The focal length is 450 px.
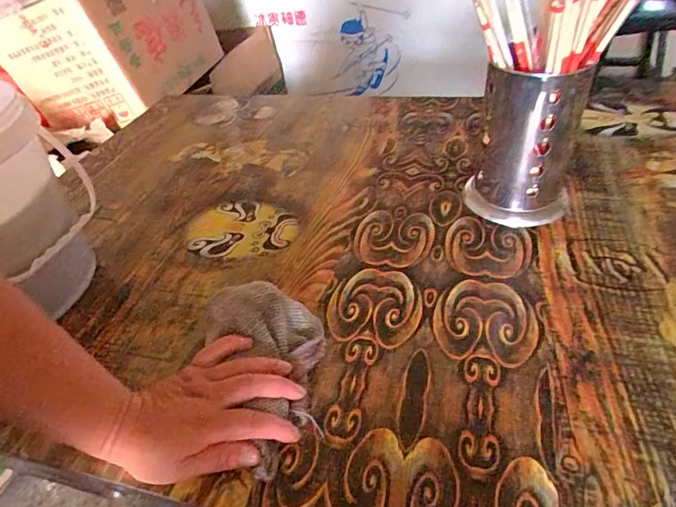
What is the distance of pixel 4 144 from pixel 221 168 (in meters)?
0.314

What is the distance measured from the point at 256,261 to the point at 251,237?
0.047m

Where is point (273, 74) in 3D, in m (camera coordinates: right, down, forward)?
(-0.309, -0.858, 2.172)

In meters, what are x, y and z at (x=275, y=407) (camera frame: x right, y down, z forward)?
(-0.048, 0.118, 0.347)

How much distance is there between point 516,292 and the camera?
43.3 cm

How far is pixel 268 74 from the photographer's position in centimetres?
218.8

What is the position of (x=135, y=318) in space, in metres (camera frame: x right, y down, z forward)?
(-0.206, 0.066, 0.460)

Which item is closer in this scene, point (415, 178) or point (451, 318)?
point (451, 318)

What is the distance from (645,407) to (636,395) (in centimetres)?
1.0

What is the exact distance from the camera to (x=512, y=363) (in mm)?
376

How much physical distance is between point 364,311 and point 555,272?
196mm

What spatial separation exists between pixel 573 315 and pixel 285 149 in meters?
0.473

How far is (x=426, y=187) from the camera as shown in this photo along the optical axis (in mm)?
589

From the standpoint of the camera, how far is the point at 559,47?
38.7 centimetres

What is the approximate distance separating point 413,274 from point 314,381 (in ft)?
0.517

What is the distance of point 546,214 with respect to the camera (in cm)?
51.5

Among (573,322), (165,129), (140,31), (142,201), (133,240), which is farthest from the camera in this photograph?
(140,31)

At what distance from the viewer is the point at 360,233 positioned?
0.527m

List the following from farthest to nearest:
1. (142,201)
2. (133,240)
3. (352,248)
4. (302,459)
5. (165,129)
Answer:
(165,129)
(142,201)
(133,240)
(352,248)
(302,459)

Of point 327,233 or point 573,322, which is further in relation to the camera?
point 327,233

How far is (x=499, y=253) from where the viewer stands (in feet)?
1.566

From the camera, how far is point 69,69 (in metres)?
1.226

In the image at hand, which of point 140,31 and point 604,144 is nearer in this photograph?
point 604,144
